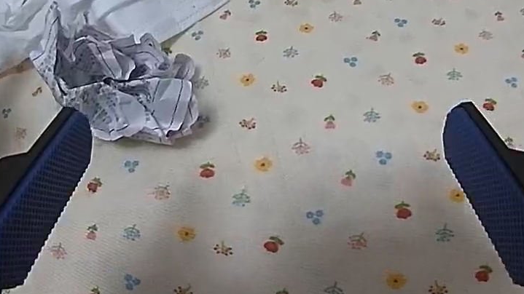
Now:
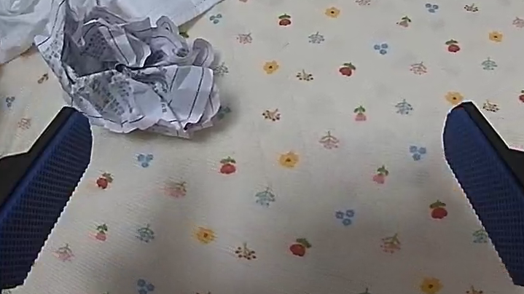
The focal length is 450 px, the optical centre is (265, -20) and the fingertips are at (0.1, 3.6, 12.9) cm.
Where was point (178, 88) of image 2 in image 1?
[160, 99]
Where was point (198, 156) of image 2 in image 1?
[180, 161]
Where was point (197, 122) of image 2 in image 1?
[177, 130]
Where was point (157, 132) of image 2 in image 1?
[141, 139]
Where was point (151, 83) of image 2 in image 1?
[135, 94]
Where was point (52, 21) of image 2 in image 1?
[45, 38]
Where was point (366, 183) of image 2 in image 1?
[335, 185]
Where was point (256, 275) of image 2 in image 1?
[233, 270]
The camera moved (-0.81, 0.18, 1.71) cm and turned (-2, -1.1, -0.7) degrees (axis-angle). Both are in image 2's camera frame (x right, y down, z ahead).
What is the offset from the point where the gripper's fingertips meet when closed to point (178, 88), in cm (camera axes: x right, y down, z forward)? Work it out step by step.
Same point in image 1: (160, 99)
Lens distortion: small
Without the rotation = (160, 99) rotated by (2, 1.1, 0.7) degrees = (169, 81)
Parallax in x = 169 - 178 = -9 px, too small to triangulate
Depth ≈ 17.0 cm
Right of the camera ≈ -3.4 cm
Down from the camera ≈ 4.2 cm
From the fingertips = (right, down, depth) - fingertips = (-3.4, 4.2, 17.0) - (0.1, 3.6, 12.9) = (-3.5, 0.6, 4.1) cm
Between the fingers? no
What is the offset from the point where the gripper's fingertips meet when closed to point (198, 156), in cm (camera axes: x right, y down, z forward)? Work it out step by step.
Same point in image 1: (180, 161)
Lens distortion: too large to triangulate
Depth ≈ 18.4 cm
Right of the camera ≈ -2.9 cm
Down from the camera ≈ 7.7 cm
From the fingertips = (right, down, depth) - fingertips = (-2.9, 7.7, 18.4) - (0.1, 3.6, 12.9) = (-3.0, 4.1, 5.5) cm
Between the fingers? no
